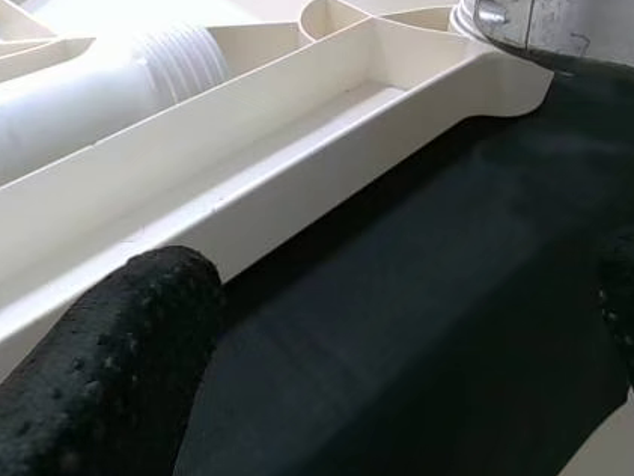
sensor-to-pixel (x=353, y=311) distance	0.184 m
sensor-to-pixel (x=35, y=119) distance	0.174 m
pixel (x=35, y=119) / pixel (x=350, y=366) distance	0.112 m
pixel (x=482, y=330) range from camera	0.187 m
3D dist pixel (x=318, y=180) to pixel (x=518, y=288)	0.075 m
